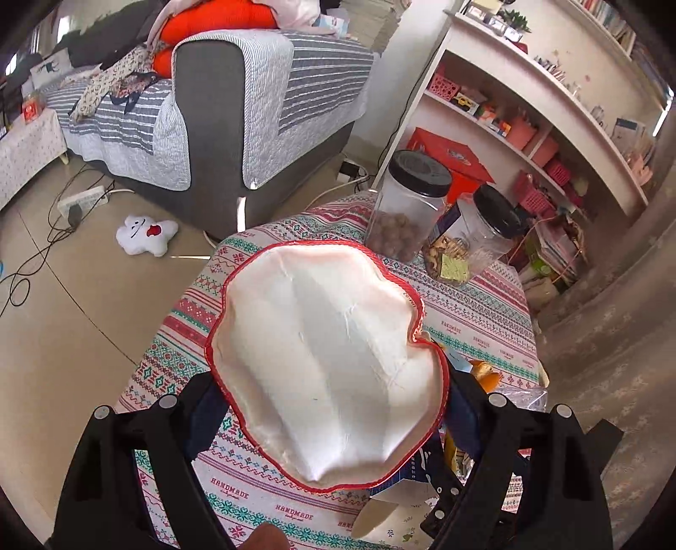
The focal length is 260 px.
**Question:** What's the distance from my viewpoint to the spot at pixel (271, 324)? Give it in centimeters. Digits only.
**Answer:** 9

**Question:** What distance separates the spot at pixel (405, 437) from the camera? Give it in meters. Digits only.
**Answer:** 0.08

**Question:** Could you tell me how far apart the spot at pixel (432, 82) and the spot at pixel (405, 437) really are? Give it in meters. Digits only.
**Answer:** 1.06

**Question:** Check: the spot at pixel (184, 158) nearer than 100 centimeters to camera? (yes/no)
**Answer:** Yes.

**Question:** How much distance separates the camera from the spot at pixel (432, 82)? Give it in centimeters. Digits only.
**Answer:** 71

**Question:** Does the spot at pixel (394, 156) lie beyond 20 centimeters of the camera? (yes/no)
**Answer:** Yes.

